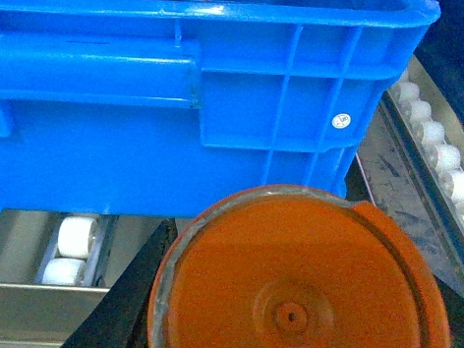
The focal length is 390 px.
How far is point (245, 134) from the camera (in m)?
0.211
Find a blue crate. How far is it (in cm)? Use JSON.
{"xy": [171, 65], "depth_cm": 16.8}
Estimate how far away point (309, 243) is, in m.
0.065
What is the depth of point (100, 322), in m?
0.065
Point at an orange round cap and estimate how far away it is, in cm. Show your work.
Pixel: (291, 288)
Edges: (153, 289), (436, 289)
Size in the image = 436 − 153 = 283 px
Physical size ≈ 4.6 cm
Distance = focal length × physical size / size in the image = 390 × 4.6 / 283 = 6.3 cm
